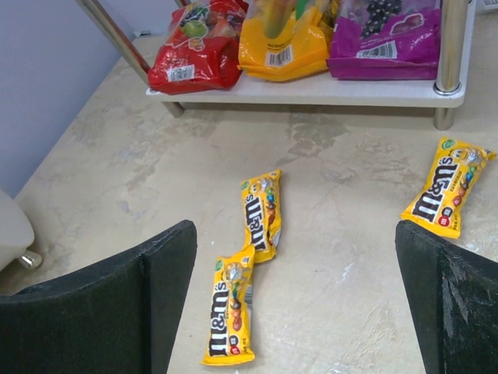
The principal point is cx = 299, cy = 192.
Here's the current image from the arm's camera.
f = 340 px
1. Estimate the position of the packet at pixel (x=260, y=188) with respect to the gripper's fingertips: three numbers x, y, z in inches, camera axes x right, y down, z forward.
-2.0, -0.8, 11.8
